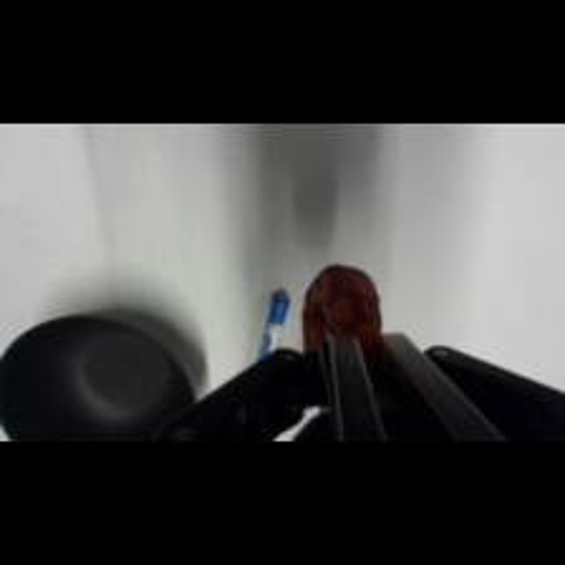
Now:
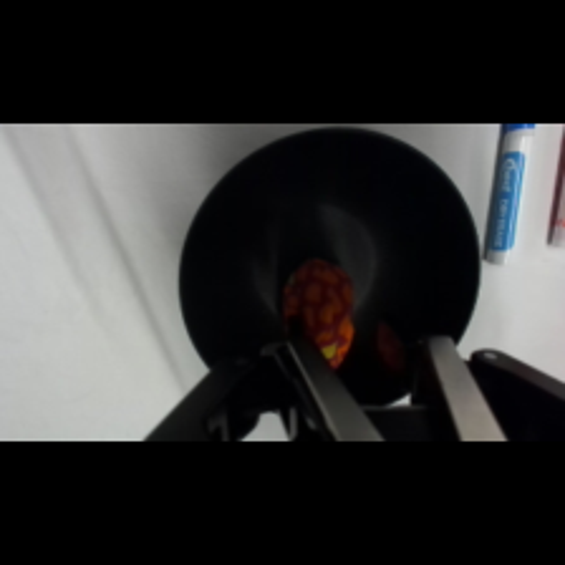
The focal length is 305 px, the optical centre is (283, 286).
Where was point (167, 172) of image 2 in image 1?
[31, 286]
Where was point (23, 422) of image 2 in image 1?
out of view
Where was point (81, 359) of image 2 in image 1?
out of view
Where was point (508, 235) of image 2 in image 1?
hidden
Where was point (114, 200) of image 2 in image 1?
out of view
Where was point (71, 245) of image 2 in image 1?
out of view
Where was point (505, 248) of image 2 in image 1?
hidden
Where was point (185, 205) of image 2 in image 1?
[39, 309]
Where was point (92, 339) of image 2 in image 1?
out of view
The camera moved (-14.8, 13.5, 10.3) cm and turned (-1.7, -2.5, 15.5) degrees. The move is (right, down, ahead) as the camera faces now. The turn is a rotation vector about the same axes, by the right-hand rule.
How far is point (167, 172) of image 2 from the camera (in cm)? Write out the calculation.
Match in image 1: (31, 286)
Lens distortion: small
Without the rotation = (31, 286) rotated by (1.7, 2.5, -15.5) degrees = (61, 340)
Disparity in y = 340 - 172 = 168 px
Pixels from centre = 340 - 286 = 54 px
Depth = (focal length * move down - pixels from centre * move ahead) / disparity = (305 * 13.5 - 54 * 10.3) / 168 = (4117.5 - 556.2) / 168 = 3561.3 / 168 = 21.2 cm
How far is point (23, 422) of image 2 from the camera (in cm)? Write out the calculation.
Match in image 1: out of view, so can't triangulate
Depth: about 24.9 cm
